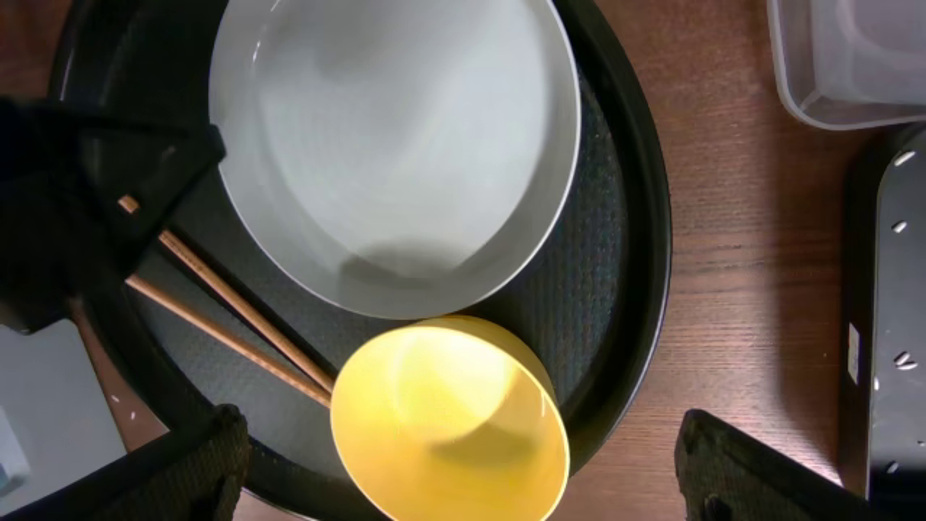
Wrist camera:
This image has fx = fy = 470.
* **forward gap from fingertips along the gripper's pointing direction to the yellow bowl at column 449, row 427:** 13.7 cm.
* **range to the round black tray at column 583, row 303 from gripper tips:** 15.3 cm.
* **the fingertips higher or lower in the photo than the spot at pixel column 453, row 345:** Lower.
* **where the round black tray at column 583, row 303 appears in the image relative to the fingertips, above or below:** Above.
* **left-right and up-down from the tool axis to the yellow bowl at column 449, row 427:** Left 0.7 cm, then down 13.3 cm.
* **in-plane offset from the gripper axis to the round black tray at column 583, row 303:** Right 6.1 cm, then down 4.6 cm.
